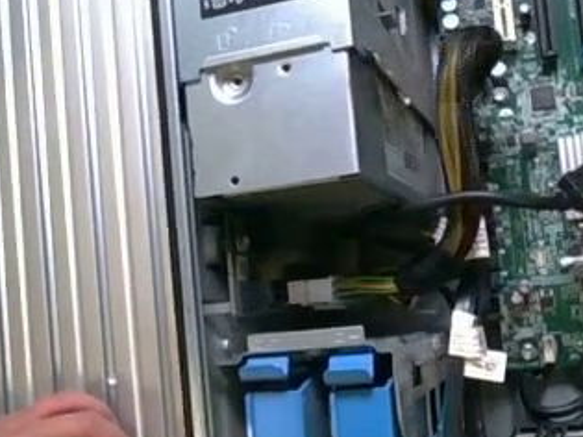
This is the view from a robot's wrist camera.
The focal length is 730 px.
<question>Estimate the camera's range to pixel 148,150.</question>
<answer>About 488 mm</answer>
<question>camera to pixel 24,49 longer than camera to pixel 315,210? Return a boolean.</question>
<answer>True</answer>
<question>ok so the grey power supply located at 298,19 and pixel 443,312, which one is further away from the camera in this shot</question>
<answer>Pixel 443,312</answer>
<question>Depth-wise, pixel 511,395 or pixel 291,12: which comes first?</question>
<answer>Pixel 291,12</answer>
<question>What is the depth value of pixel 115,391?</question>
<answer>About 481 mm</answer>
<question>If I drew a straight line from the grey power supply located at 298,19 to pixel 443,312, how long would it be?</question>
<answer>About 171 mm</answer>
